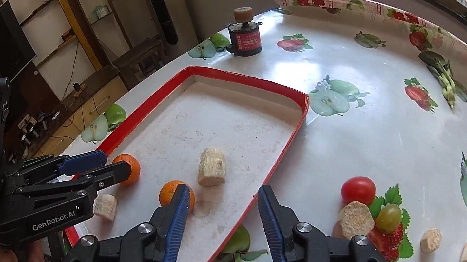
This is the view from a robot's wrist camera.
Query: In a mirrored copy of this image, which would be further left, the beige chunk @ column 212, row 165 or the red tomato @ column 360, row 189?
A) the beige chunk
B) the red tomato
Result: B
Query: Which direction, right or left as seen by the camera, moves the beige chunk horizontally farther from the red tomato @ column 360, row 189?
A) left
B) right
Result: A
